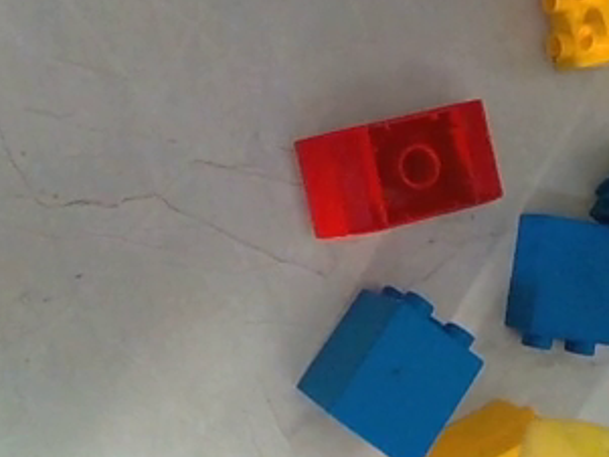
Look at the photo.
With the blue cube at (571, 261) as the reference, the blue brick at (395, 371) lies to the left in the picture.
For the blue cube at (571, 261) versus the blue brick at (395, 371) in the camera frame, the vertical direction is up.
